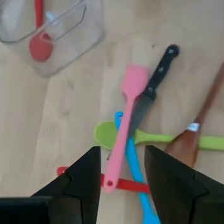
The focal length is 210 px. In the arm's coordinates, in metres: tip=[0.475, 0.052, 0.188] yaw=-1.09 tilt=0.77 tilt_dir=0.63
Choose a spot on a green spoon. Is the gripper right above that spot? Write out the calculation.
Green spoon: at (152, 137)
Where the gripper would land: (129, 183)
Offset right in the image ≈ 0.034 m
Offset up in the image ≈ 0.061 m
Image right, in the arm's axes = (cos(yaw), sin(yaw)) = (cos(-1.09), sin(-1.09)) = (0.462, -0.887)
Image up, in the arm's axes = (-sin(yaw), cos(yaw)) = (0.887, 0.462)
Move = offset right × image right + offset up × image up = 0.034 × (0.462, -0.887) + 0.061 × (0.887, 0.462) = (0.070, -0.002) m
Goal = tip + move = (0.475, 0.052) + (0.070, -0.002) = (0.545, 0.050) m
Distance to move = √(0.070² + (-0.002)²) = 0.070 m
Lined up (within 0.02 m)? 0.070 ≥ 0.02, so no
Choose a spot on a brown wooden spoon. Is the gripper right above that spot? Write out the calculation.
Brown wooden spoon: at (184, 146)
Where the gripper would land: (129, 183)
Offset right in the image ≈ 0.072 m
Offset up in the image ≈ 0.043 m
Image right, in the arm's axes = (cos(yaw), sin(yaw)) = (cos(-1.09), sin(-1.09)) = (0.462, -0.887)
Image up, in the arm's axes = (-sin(yaw), cos(yaw)) = (0.887, 0.462)
Move = offset right × image right + offset up × image up = 0.072 × (0.462, -0.887) + 0.043 × (0.887, 0.462) = (0.071, -0.044) m
Goal = tip + move = (0.475, 0.052) + (0.071, -0.044) = (0.546, 0.008) m
Distance to move = √(0.071² + (-0.044)²) = 0.084 m
Lined up (within 0.02 m)? 0.084 ≥ 0.02, so no
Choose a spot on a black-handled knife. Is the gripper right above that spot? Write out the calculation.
Black-handled knife: at (158, 73)
Where the gripper would land: (129, 183)
Offset right in the image ≈ 0.051 m
Offset up in the image ≈ 0.157 m
Image right, in the arm's axes = (cos(yaw), sin(yaw)) = (cos(-1.09), sin(-1.09)) = (0.462, -0.887)
Image up, in the arm's axes = (-sin(yaw), cos(yaw)) = (0.887, 0.462)
Move = offset right × image right + offset up × image up = 0.051 × (0.462, -0.887) + 0.157 × (0.887, 0.462) = (0.163, 0.027) m
Goal = tip + move = (0.475, 0.052) + (0.163, 0.027) = (0.638, 0.079) m
Distance to move = √(0.163² + 0.027²) = 0.165 m
Lined up (within 0.02 m)? 0.165 ≥ 0.02, so no
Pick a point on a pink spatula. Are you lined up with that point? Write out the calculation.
Pink spatula: at (127, 111)
Where the gripper would land: (129, 183)
Offset right in the image ≈ 0.003 m
Offset up in the image ≈ 0.096 m
Image right, in the arm's axes = (cos(yaw), sin(yaw)) = (cos(-1.09), sin(-1.09)) = (0.462, -0.887)
Image up, in the arm's axes = (-sin(yaw), cos(yaw)) = (0.887, 0.462)
Move = offset right × image right + offset up × image up = 0.003 × (0.462, -0.887) + 0.096 × (0.887, 0.462) = (0.087, 0.042) m
Goal = tip + move = (0.475, 0.052) + (0.087, 0.042) = (0.562, 0.094) m
Distance to move = √(0.087² + 0.042²) = 0.097 m
Lined up (within 0.02 m)? 0.097 ≥ 0.02, so no
